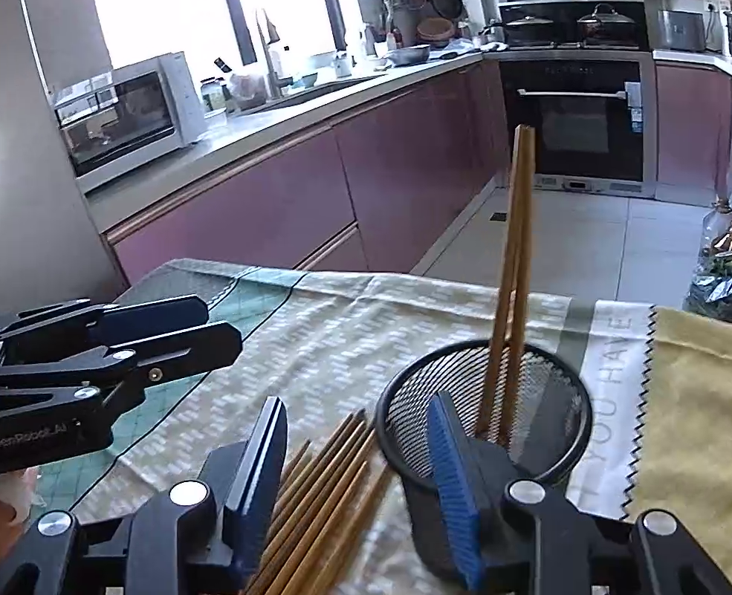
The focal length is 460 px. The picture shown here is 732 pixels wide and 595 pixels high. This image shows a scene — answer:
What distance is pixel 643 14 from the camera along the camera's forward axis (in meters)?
1.772

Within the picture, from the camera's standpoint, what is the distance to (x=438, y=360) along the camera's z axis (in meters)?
0.210

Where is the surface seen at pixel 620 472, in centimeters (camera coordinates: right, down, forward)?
(15.2, 10.3, 22.6)

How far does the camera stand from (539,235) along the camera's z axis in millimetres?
1975

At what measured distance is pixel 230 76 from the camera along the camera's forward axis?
1492 millimetres

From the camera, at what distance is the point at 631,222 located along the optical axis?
6.236 ft

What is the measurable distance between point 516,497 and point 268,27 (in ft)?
5.457

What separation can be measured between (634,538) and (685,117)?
2.423 metres

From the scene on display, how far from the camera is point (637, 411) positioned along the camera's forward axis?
258mm

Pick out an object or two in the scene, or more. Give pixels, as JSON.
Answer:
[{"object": "cup", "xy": [490, 429]}, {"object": "chopsticks", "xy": [516, 258]}]

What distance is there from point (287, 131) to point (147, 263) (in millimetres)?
500

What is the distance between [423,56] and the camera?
6.348 ft

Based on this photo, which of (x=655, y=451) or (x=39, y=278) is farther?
(x=39, y=278)

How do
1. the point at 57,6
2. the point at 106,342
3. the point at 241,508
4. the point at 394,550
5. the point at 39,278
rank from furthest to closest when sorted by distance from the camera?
the point at 57,6, the point at 39,278, the point at 394,550, the point at 106,342, the point at 241,508

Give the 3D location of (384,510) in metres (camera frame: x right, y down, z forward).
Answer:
(0.011, 0.125, 0.247)

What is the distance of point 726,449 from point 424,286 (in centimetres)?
29.5

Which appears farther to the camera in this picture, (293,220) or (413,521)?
(293,220)

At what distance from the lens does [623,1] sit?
1791mm
